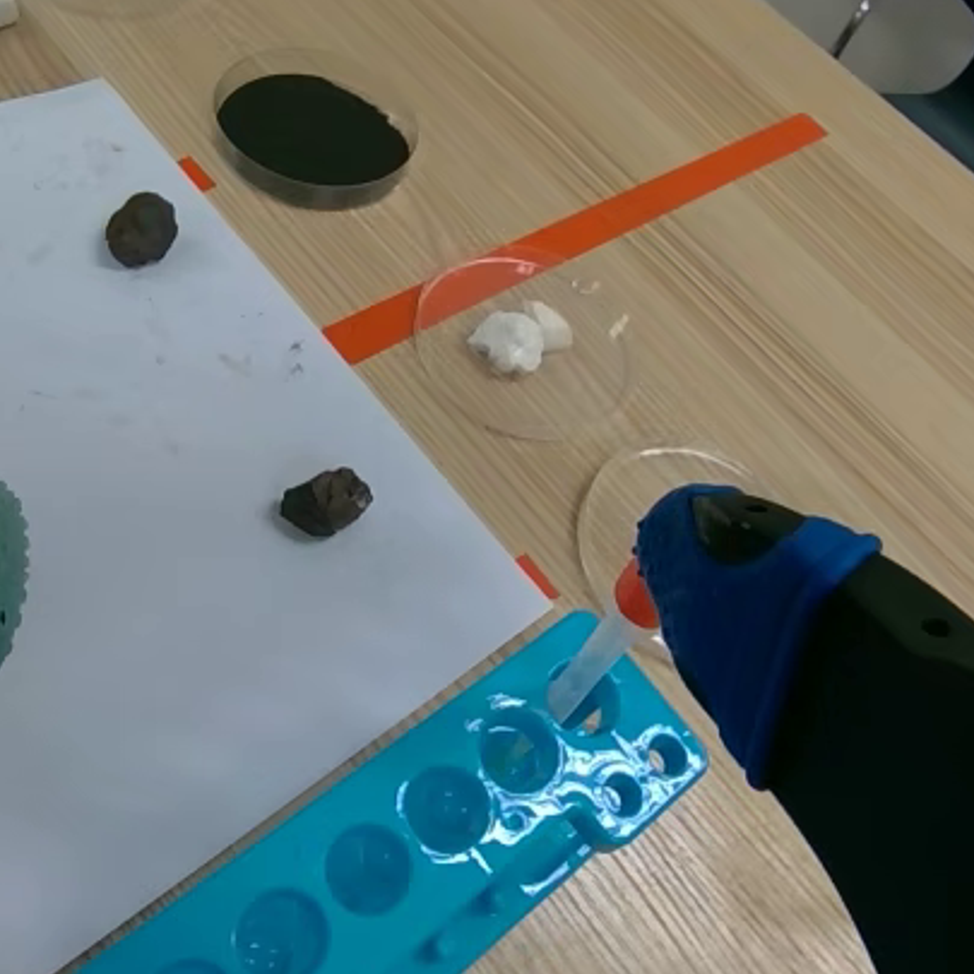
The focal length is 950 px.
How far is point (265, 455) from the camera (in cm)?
32.5
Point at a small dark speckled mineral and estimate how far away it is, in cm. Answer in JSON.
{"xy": [330, 499], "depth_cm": 29.9}
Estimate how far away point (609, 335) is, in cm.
38.9
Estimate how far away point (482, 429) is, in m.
0.35
